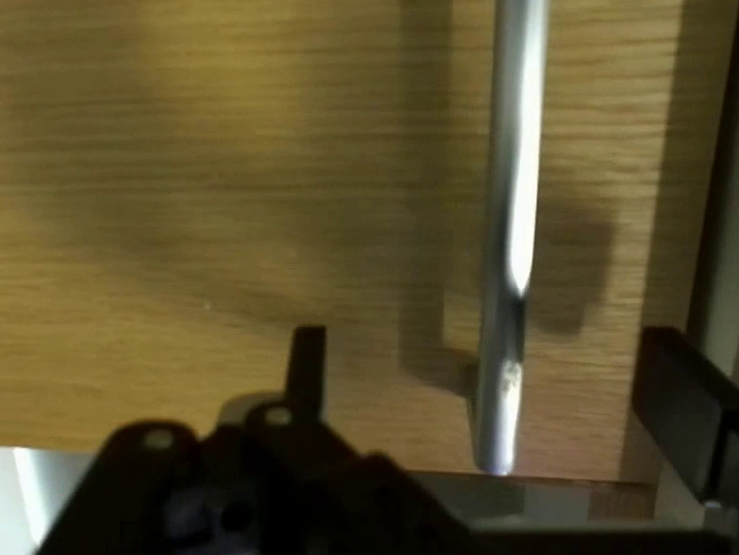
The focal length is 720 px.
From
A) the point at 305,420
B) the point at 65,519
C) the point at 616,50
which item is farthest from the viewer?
the point at 616,50

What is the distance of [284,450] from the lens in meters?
0.109

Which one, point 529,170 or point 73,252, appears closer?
point 529,170

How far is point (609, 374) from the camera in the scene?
19.2 cm

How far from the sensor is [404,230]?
0.183 metres

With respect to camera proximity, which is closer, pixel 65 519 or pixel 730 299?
pixel 65 519

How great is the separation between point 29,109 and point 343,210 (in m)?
0.084

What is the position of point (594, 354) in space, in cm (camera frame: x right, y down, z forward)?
(5.9, 2.0, 19.1)

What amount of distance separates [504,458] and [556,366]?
37 millimetres

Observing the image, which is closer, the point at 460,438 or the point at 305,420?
the point at 305,420

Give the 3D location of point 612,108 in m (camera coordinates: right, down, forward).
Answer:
(0.056, -0.039, 0.168)

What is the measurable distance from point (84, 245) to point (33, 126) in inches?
1.30

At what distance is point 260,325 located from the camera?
0.646 feet

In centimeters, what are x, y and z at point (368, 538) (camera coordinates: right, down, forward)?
(0.0, 3.1, 8.5)

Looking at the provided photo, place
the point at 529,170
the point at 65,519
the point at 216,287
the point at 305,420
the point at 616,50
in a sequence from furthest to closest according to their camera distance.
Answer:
the point at 216,287 > the point at 616,50 > the point at 529,170 > the point at 305,420 > the point at 65,519

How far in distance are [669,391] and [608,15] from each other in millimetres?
82

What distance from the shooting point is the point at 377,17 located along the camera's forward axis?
16.6 centimetres

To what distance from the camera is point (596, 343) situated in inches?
7.46

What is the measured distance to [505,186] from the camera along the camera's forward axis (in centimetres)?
14.4

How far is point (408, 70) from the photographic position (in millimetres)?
169

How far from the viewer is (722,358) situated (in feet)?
0.563

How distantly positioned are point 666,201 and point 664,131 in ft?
0.056

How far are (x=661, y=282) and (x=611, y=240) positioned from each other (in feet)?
0.056
